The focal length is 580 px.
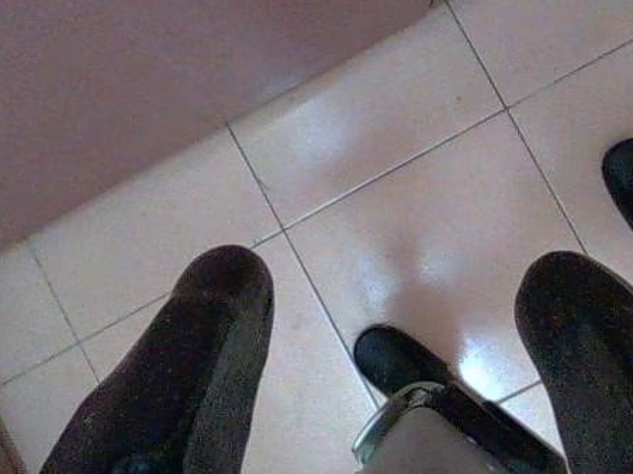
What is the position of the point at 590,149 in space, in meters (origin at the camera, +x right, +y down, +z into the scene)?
(0.309, -0.099, 0.623)

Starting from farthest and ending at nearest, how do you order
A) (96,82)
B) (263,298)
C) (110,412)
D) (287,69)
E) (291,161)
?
(291,161), (287,69), (96,82), (263,298), (110,412)

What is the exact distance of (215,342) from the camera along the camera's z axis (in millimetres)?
72

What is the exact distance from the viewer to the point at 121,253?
0.692 metres

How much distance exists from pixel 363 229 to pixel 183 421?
0.603 metres

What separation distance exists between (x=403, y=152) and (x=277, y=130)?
0.481ft

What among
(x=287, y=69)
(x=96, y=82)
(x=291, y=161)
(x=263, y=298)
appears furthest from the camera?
(x=291, y=161)

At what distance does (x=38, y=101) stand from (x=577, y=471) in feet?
1.390

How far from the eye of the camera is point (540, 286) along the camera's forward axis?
94 millimetres

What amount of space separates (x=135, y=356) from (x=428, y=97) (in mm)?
608

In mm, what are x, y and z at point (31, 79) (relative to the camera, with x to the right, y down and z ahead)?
(-184, -102, 382)

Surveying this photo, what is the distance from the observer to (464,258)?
0.643 metres

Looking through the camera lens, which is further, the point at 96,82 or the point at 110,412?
the point at 96,82

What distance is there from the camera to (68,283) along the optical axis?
2.298 ft

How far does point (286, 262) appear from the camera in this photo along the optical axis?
672 millimetres

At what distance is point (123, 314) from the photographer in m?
0.692

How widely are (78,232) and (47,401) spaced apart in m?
0.209

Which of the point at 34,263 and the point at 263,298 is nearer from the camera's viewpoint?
the point at 263,298

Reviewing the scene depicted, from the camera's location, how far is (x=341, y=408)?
0.664 meters

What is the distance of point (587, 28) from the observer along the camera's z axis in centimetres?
61.6

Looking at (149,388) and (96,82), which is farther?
(96,82)

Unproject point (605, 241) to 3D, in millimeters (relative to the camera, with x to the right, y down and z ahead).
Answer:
(328, 4, 625)

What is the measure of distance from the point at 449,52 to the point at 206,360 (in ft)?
2.048
